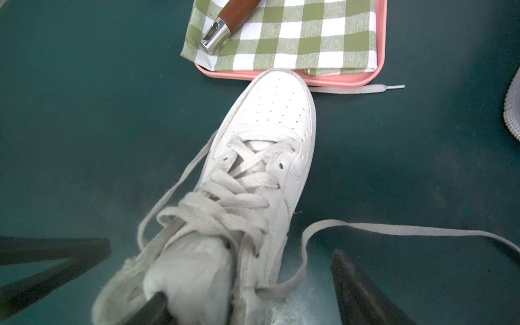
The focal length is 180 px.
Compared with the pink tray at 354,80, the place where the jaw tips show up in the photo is lower.
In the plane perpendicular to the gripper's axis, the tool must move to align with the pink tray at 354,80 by 9.6cm right and 7.2cm up.
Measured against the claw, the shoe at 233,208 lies left.
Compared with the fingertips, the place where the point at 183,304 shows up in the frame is lower.
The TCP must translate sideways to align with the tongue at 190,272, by 2.9cm left.
